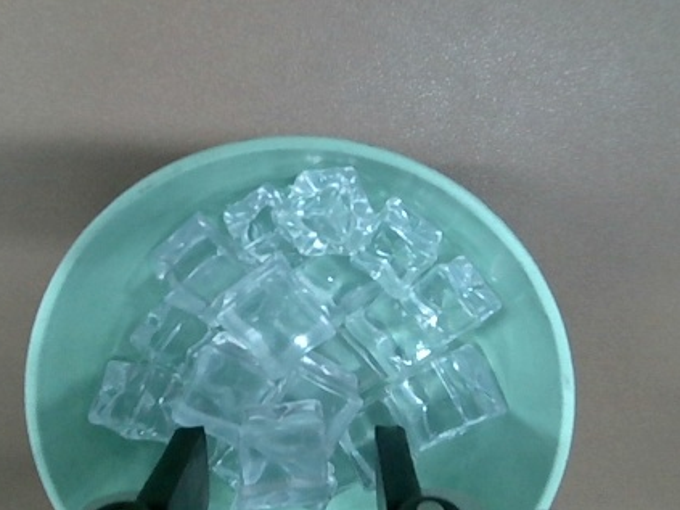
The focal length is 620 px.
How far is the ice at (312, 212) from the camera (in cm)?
16.4
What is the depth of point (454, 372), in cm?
17.4
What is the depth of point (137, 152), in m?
0.193
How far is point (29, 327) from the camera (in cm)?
20.3
